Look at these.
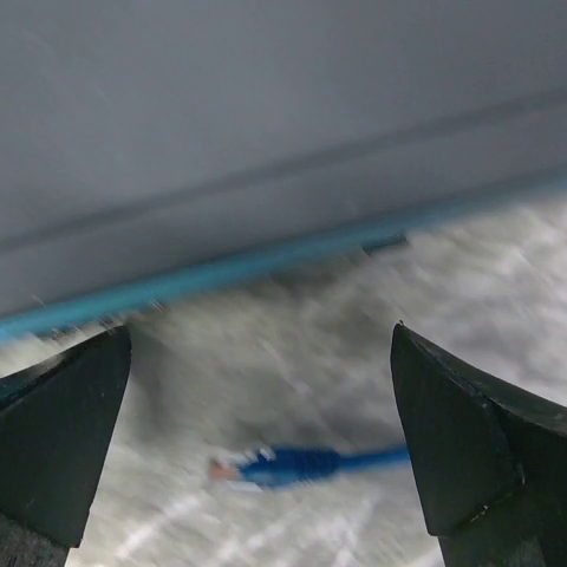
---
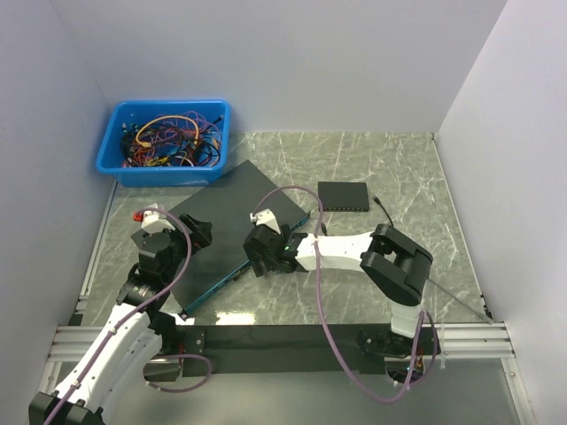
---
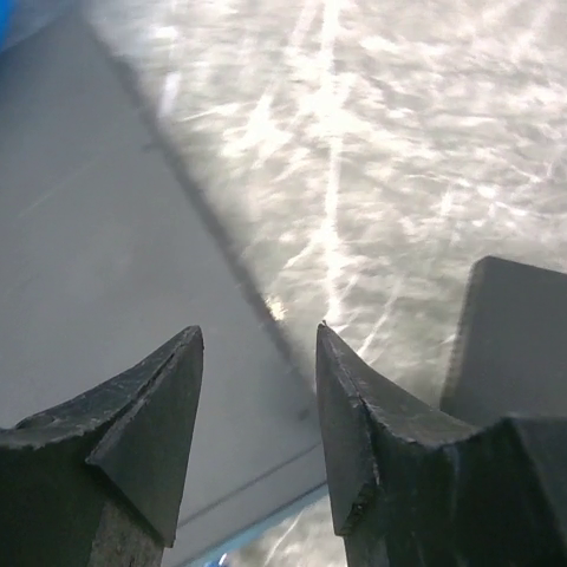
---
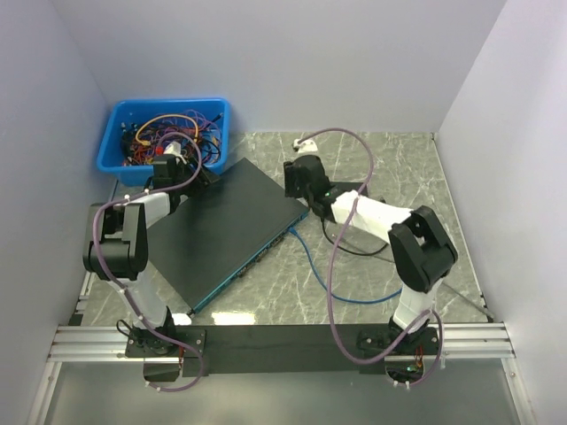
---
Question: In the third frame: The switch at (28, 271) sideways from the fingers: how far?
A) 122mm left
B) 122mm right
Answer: A

